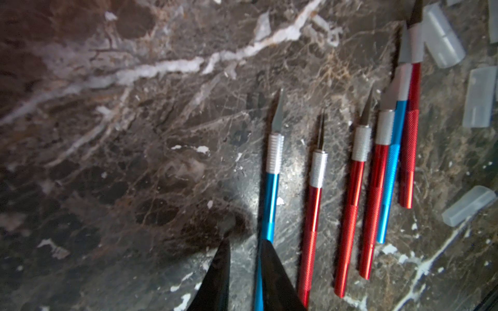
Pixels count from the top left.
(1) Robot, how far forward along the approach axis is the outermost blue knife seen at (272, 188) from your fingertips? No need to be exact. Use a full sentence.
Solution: Only counting the approach direction, the outermost blue knife seen at (272, 188) is forward of the fingertip plane by 2 cm.
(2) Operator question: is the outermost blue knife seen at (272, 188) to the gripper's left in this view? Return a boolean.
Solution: False
